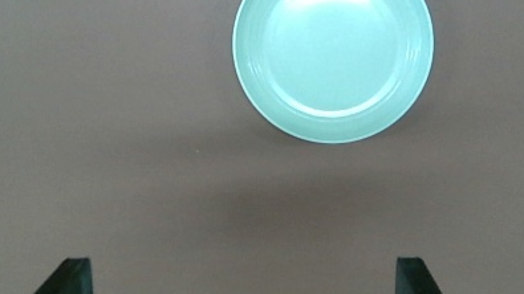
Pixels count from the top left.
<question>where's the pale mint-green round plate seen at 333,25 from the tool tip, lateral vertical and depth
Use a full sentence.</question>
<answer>Reaching the pale mint-green round plate seen at 333,25 means the fingers travel 6.7 cm to the right, 8.0 cm up and 36.9 cm forward.</answer>
